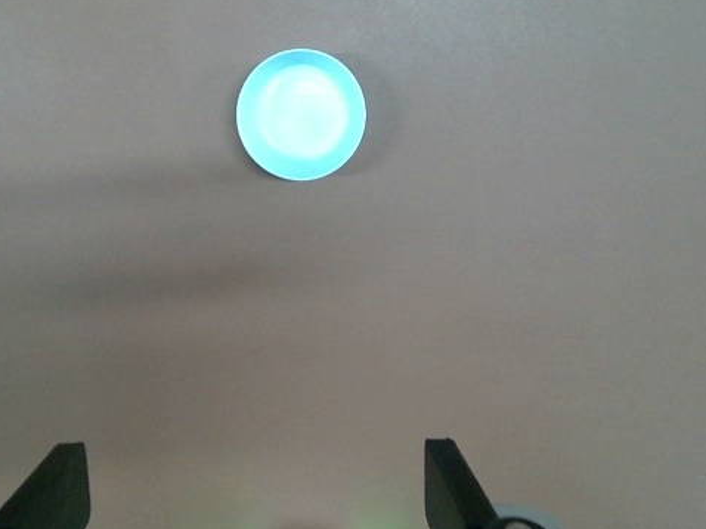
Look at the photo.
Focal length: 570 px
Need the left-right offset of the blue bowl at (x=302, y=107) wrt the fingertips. right: 2.2cm
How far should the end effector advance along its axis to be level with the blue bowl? 41.9cm
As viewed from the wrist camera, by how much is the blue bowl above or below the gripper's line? up: 14.5cm
